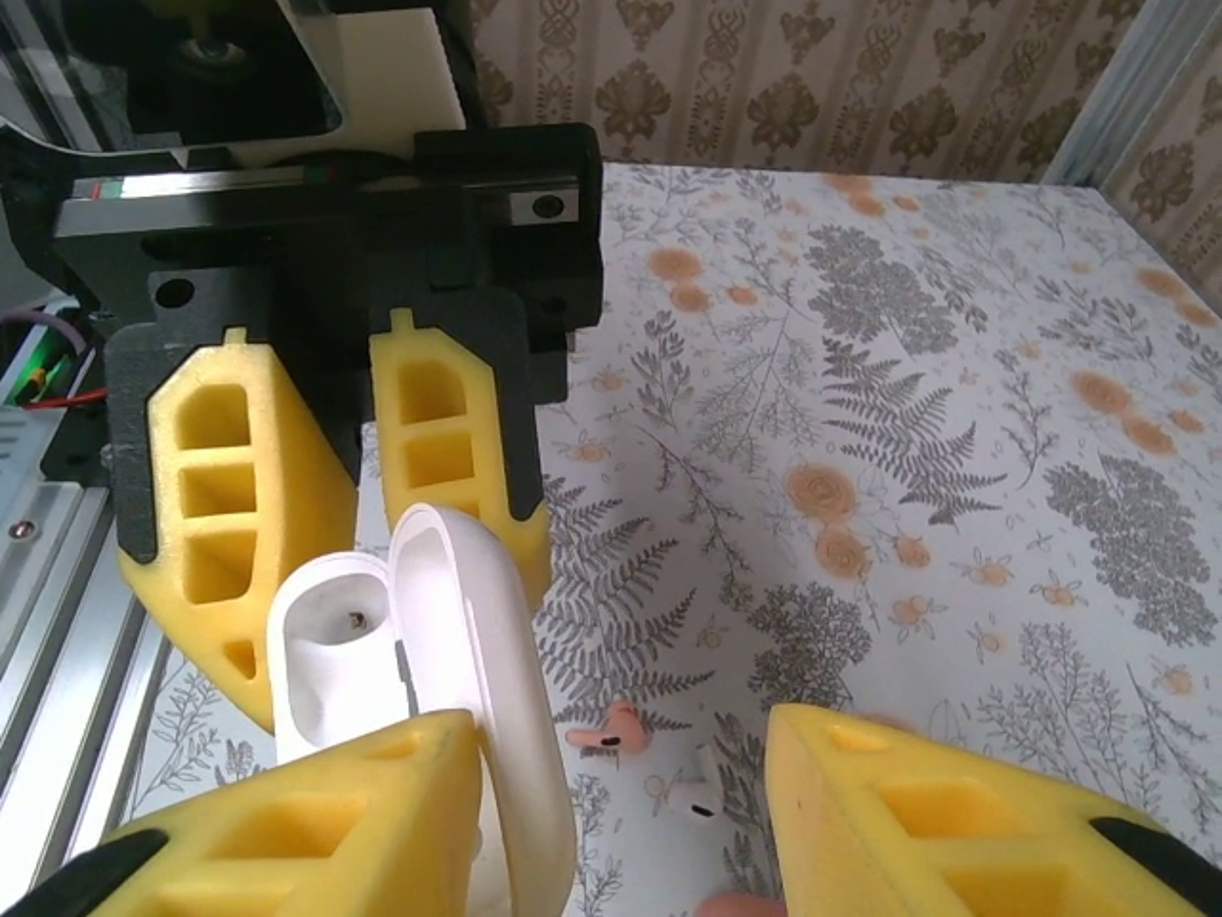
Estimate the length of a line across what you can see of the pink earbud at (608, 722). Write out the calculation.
Real span ≈ 2.0 cm
Edge pixels: (605, 750), (611, 703)
Apparent span = √((611 − 605)² + (750 − 703)²) = 47 px
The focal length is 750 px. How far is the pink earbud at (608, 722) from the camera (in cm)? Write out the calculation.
Depth = focal length × real span ÷ apparent span = 750 × 2.0 ÷ 47 = 31.9 cm
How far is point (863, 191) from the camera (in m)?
0.647
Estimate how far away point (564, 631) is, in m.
0.347
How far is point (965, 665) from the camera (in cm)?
35.7
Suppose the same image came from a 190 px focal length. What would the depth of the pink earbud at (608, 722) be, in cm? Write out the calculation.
Depth = focal length × real span ÷ apparent span = 190 × 2.0 ÷ 47 = 8.1 cm
